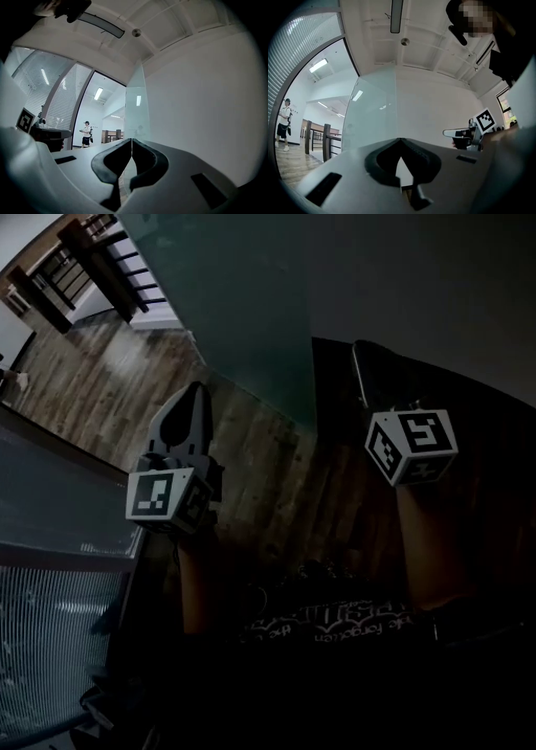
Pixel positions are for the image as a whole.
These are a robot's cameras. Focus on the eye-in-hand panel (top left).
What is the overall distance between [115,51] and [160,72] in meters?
1.849

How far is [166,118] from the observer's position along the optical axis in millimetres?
950

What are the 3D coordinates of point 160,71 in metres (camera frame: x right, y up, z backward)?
(0.637, 0.849, -1.312)

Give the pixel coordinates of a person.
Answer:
(86, 134)

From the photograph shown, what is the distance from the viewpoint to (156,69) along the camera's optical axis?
145.7 cm

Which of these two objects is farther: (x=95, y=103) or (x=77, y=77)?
(x=95, y=103)

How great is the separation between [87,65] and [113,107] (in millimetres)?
2350

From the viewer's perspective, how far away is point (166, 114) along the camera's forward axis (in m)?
0.973

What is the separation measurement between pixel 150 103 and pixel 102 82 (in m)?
2.990

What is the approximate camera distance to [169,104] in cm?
96.9

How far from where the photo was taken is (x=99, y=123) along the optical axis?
4.111 m

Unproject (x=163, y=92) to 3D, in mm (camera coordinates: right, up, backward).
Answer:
(575, 290, -1115)

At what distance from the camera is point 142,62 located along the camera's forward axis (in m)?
2.172

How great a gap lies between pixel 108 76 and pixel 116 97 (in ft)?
6.411

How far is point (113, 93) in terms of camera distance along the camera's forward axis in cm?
369.8

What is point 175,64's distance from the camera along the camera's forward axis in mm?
1025
